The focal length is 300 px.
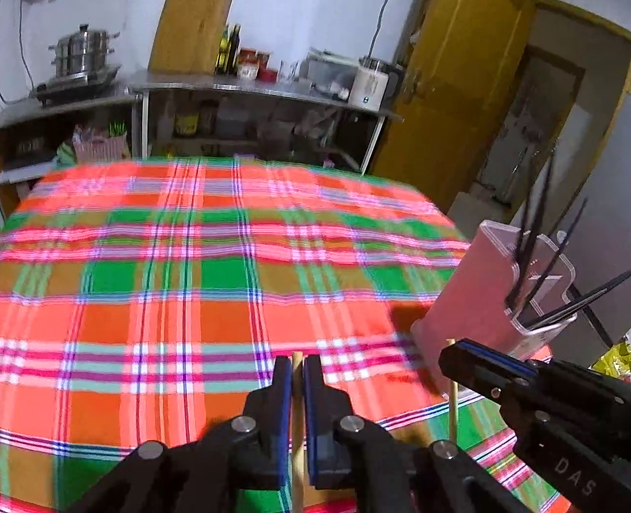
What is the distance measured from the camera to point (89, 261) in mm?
241

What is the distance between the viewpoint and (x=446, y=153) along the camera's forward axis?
1.661 m

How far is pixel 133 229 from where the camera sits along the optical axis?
29.1 centimetres

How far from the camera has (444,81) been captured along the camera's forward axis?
1.292 m

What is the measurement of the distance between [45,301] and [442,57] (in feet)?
5.601

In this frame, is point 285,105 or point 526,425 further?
point 285,105

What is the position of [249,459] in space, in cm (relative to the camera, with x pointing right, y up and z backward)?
(-1.7, -5.3, -6.5)

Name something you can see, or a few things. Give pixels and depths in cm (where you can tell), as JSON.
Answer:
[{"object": "pink divided utensil holder", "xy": [481, 287], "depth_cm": 22.0}, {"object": "steamer pot", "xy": [81, 51]}, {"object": "metal counter", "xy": [260, 89], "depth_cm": 102.9}, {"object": "pale wooden chopstick", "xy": [297, 489]}, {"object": "yellow door", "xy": [461, 81], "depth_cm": 131.9}]

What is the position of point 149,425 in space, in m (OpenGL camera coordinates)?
(-0.112, -0.113, -0.159)

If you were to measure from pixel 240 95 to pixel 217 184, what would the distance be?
1103mm

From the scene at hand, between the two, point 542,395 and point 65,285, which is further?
point 65,285

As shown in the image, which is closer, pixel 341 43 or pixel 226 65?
pixel 226 65

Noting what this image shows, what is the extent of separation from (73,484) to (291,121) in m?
1.589

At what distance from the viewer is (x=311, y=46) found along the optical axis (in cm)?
129.7

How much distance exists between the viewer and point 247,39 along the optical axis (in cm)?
116.2

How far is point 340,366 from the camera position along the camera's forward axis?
0.245 m

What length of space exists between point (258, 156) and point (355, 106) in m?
0.527

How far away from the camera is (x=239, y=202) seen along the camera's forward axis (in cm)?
39.6
